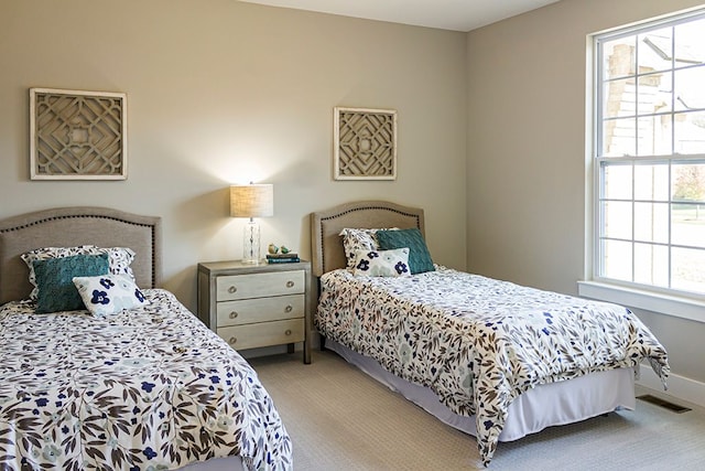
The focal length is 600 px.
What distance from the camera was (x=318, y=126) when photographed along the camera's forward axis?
4.88 m

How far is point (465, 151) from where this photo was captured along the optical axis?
18.3 feet

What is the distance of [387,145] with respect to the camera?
17.0ft

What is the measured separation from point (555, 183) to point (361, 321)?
187cm

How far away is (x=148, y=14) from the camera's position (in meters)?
4.22

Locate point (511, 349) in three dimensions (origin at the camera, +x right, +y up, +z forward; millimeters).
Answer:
(778, -555, 2930)

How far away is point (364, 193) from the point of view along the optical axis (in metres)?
5.13

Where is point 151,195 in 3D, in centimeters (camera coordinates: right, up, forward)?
(-144, 28, 430)

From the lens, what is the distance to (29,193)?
393 cm

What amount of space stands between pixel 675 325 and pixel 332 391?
2.22m

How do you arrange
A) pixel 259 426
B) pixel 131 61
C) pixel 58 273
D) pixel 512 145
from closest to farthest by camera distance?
pixel 259 426 < pixel 58 273 < pixel 131 61 < pixel 512 145

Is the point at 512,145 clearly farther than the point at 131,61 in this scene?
Yes

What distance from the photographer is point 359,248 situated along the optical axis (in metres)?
4.73

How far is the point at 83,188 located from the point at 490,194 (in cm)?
330

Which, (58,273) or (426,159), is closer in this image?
(58,273)

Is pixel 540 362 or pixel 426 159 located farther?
pixel 426 159

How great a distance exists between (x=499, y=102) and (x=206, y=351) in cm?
359

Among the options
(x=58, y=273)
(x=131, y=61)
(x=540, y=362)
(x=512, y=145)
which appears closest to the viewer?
(x=540, y=362)

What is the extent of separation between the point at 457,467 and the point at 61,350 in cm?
189

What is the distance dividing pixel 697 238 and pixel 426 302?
68.5 inches

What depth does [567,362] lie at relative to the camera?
10.1ft

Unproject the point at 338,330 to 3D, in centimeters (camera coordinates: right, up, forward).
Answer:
(-10, -70, 441)

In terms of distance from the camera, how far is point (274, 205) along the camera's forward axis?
15.6 feet
